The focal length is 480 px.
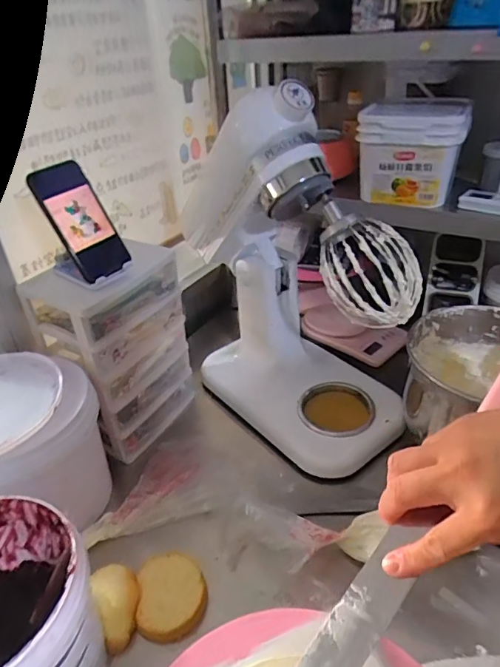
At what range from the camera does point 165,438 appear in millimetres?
832

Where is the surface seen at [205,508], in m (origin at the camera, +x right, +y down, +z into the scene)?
(-0.064, 0.255, 0.694)

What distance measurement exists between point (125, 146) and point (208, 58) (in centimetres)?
26.0

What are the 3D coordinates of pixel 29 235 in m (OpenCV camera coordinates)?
(-0.346, -0.154, 0.749)

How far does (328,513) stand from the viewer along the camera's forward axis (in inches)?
27.17

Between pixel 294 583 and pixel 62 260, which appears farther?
pixel 62 260

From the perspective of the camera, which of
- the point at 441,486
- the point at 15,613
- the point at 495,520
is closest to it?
the point at 495,520

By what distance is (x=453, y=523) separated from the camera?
280mm

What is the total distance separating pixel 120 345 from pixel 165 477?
21.9 cm

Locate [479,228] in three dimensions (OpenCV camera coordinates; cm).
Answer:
(36.5, -16.8, 75.8)

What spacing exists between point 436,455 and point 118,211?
742 mm

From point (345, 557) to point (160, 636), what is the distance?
0.246 metres

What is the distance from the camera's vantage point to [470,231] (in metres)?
0.767

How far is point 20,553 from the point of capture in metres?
0.566

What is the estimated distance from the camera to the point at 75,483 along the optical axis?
2.068 feet

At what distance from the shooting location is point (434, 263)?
0.980 meters

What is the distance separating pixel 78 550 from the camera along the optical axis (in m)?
0.466

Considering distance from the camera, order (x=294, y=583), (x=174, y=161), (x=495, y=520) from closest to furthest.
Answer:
(x=495, y=520), (x=294, y=583), (x=174, y=161)

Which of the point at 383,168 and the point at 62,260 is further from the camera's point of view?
the point at 383,168

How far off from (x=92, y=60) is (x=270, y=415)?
638 mm

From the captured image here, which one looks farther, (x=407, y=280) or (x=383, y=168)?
(x=383, y=168)

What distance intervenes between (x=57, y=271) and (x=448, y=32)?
65.2 cm

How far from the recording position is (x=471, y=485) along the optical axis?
26.9 centimetres
